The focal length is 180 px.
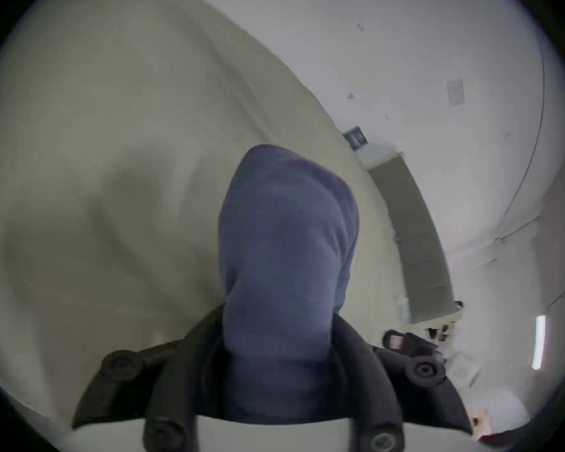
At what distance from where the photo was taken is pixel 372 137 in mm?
1127

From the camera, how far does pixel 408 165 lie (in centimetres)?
132.0

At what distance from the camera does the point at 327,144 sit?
504 mm

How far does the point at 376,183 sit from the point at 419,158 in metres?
0.566

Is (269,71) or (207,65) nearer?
(207,65)

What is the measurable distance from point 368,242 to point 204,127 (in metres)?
0.482

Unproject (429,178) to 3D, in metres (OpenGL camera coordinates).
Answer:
(1.496, 0.467, -1.425)

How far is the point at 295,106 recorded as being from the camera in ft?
1.373

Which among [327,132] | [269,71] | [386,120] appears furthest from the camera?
[386,120]

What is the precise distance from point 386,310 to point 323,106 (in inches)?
43.38

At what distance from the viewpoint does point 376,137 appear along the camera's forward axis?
3.699 ft

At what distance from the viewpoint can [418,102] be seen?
32.17 inches

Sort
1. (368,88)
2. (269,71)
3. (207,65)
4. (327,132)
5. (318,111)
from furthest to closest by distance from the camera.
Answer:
(368,88)
(318,111)
(327,132)
(269,71)
(207,65)

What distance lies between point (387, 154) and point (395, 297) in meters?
1.127

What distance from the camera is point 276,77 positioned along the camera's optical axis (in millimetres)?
416

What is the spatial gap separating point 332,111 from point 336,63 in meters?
0.318

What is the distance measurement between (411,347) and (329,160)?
44.7 cm

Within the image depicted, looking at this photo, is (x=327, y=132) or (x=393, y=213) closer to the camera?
(x=327, y=132)

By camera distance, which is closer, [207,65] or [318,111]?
[207,65]

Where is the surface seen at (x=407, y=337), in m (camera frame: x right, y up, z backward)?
(0.206, -0.184, -0.219)

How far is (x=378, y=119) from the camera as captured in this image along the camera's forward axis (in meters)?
0.999

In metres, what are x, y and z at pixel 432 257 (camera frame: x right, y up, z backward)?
(0.841, -0.180, -0.794)

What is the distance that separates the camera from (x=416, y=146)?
113.6 cm
